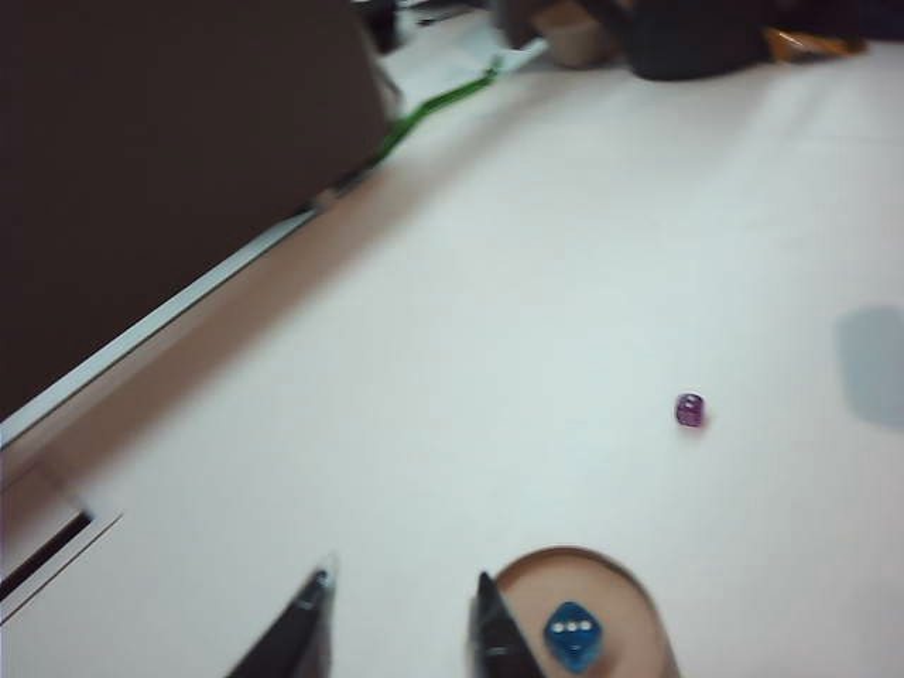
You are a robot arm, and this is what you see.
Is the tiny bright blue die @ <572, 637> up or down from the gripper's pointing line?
down
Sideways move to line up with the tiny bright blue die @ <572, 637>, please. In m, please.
right by 0.036 metres
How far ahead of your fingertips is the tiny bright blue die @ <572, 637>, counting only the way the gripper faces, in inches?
1.7 inches
